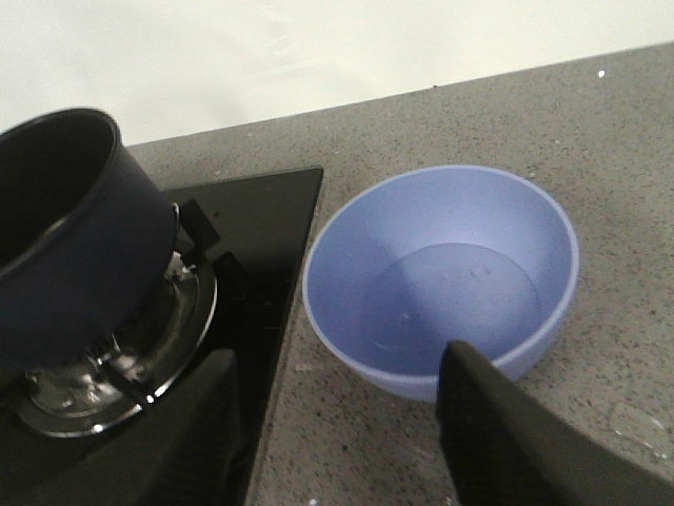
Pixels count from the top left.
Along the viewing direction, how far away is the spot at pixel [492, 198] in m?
0.319m.

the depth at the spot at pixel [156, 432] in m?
0.079m.

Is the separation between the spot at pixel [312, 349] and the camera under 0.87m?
Yes.

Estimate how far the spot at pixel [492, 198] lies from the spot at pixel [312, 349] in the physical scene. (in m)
0.156m.

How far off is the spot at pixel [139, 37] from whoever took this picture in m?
0.523m.

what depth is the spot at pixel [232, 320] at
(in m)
0.391m.

